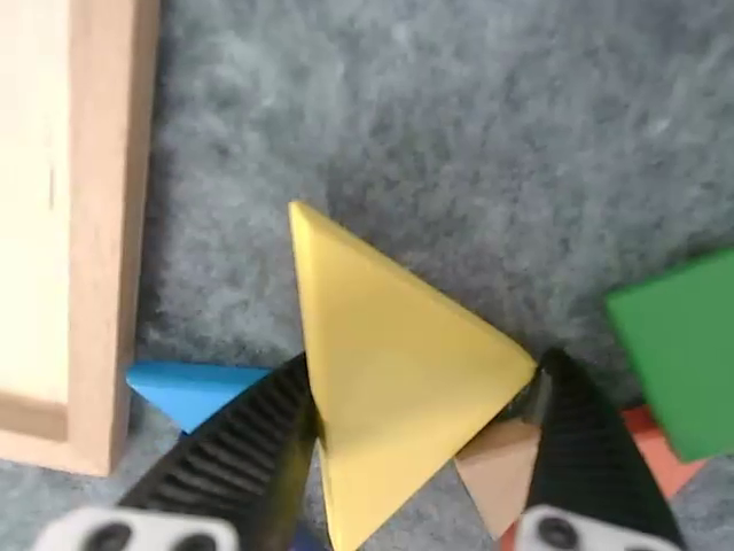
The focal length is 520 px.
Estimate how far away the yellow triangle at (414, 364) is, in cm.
10.6
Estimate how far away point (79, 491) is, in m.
0.142
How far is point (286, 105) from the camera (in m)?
0.090
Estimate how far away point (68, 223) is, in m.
0.102
